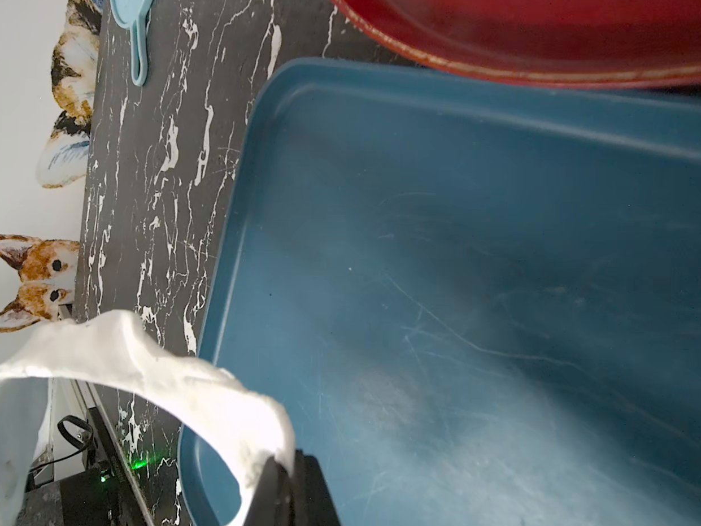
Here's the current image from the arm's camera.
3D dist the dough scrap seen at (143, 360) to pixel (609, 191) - 5.6 inches.
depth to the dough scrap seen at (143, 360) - 4.4 inches.
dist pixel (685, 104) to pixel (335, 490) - 6.8 inches.
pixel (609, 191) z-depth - 4.5 inches.
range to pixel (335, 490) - 6.9 inches.
